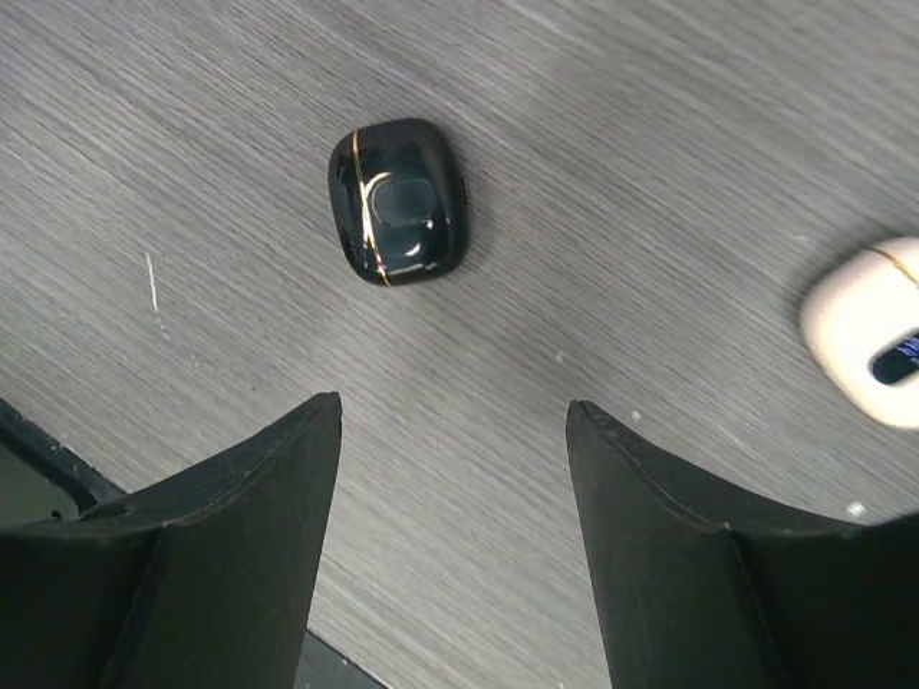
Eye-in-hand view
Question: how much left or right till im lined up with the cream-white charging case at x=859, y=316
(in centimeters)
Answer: Right: 11.6 cm

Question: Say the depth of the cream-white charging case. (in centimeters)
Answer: 15.8 cm

